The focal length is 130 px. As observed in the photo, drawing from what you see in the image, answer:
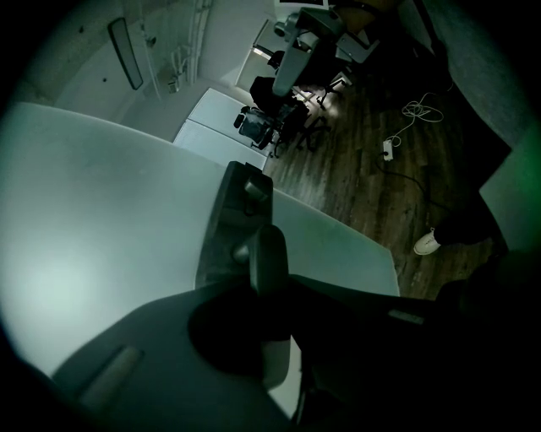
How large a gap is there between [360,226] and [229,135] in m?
3.098

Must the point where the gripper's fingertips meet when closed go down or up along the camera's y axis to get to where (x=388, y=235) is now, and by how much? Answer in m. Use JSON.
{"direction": "down", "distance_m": 0.101}

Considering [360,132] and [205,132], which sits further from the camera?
[205,132]

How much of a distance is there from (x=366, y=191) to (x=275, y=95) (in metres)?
1.643

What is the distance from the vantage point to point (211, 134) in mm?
2460

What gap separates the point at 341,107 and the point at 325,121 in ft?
1.035

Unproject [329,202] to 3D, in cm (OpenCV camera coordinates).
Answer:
(57.8, -10.0, 119.0)

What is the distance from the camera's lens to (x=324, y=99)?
1.691 meters

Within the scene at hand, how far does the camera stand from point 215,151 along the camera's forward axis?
2569mm

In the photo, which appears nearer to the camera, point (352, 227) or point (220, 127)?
point (352, 227)

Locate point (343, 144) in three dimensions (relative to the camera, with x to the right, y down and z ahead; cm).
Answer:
(80.2, -75.5, 119.2)

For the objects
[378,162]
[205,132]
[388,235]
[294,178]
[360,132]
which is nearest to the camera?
[388,235]

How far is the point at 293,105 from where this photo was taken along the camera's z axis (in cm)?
135.3

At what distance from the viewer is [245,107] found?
2.110 m

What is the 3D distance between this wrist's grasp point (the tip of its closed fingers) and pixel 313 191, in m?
1.449

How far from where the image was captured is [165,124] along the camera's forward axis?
194.5 centimetres

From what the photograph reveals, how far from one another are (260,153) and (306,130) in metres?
1.689

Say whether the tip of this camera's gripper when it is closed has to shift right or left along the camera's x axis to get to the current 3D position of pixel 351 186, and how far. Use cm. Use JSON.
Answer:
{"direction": "right", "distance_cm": 71.3}

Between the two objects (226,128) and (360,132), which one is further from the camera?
(226,128)

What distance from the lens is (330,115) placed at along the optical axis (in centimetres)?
147.9

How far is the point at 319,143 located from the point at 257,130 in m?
1.507

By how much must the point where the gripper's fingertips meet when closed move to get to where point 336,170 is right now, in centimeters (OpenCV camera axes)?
(68.0, -49.3, 109.2)

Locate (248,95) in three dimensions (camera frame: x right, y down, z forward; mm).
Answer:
(-597, -3120, 2638)

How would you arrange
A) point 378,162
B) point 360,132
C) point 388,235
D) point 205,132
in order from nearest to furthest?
point 388,235
point 378,162
point 360,132
point 205,132

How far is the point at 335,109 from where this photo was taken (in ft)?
4.690

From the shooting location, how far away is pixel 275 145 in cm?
264.2

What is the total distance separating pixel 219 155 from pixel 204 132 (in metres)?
0.641
